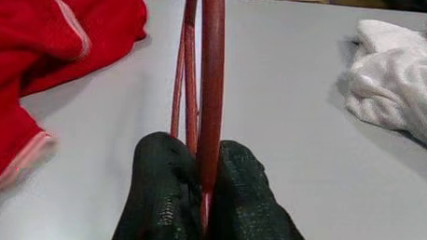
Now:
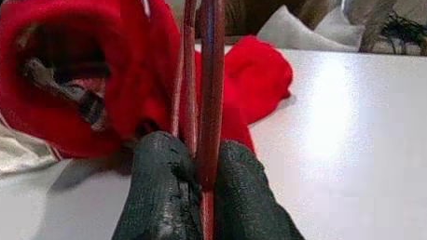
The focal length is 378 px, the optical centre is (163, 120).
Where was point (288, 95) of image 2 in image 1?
[143, 35]
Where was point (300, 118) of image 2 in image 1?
[156, 60]
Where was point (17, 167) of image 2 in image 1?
out of view
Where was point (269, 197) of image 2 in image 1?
on the gripper
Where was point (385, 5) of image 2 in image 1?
out of view
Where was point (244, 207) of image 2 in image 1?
on the gripper
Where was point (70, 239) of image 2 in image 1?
out of view
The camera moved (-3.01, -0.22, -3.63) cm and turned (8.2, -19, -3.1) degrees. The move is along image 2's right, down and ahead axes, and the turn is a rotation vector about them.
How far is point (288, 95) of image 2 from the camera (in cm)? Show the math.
Same point in image 1: (143, 35)
Lens distortion: small
With the camera's turn undone = (143, 35) rotated by (-8.2, 19, 3.1) degrees = (274, 91)
Shift in x = 274 - 288 = -14 px
Pixels from centre = 274 - 163 = 111 px
Depth = (focal length * move right - pixels from centre * move ahead) / shift = (378 * (-3.01) - 111 * (-3.63)) / (-14) = (-1137.78 - (-402.93)) / (-14) = -734.85 / (-14) = 52.5 cm
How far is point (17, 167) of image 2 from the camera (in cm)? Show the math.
Same point in image 1: out of view, so can't triangulate
Depth by eye ~ 39.8 cm
